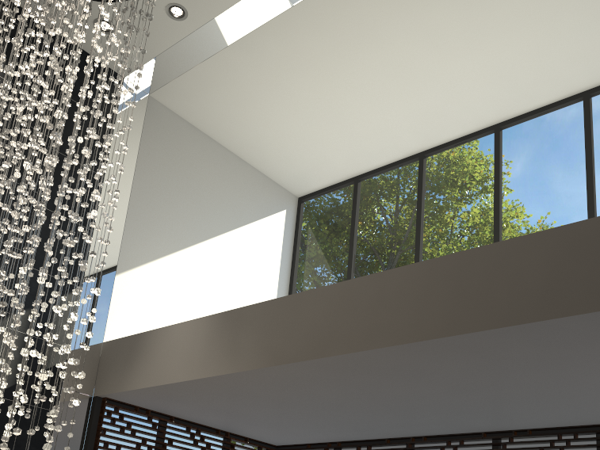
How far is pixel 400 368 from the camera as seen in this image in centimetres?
427

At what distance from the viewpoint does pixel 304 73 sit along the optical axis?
677 cm

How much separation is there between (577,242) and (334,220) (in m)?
4.82

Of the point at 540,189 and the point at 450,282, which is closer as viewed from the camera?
the point at 450,282

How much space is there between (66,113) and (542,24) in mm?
3833

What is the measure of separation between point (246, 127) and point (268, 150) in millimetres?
430

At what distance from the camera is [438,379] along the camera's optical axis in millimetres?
4393

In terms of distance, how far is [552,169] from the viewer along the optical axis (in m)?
6.49

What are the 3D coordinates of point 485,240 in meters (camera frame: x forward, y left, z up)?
(6.63, -1.78, -0.15)

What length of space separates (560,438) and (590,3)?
3.43 meters

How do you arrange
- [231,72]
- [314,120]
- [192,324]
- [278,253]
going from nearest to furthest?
[192,324]
[231,72]
[314,120]
[278,253]

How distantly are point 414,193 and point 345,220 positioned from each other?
2.99 ft

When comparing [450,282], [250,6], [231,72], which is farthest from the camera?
[231,72]

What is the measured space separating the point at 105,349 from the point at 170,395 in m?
0.84

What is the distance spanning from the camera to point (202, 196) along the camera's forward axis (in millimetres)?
7454

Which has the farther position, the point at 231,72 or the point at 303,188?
the point at 303,188

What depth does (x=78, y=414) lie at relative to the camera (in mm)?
5618

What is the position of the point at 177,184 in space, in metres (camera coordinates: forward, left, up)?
(7.22, 1.26, 0.39)

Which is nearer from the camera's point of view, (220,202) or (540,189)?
(540,189)

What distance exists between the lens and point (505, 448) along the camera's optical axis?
550cm

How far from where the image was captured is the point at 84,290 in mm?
6027

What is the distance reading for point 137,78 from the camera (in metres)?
7.06

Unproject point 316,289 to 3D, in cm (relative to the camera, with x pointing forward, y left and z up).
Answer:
(451, -11, -42)
